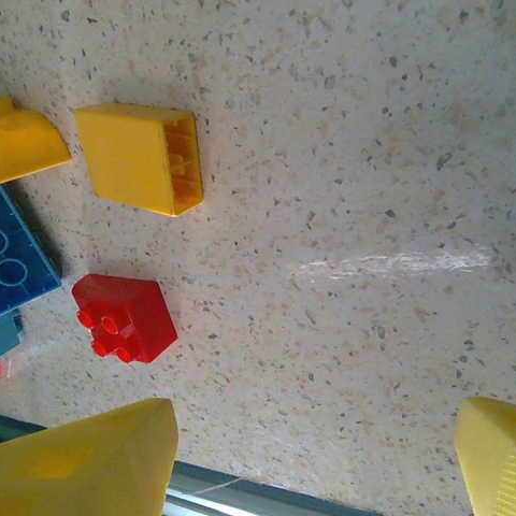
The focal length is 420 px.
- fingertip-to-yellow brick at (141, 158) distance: 9.7 centimetres
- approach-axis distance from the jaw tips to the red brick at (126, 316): 7.8 centimetres
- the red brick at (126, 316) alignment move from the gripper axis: 7.8 centimetres to the left, 2.6 centimetres down
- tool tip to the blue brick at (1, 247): 17.9 centimetres
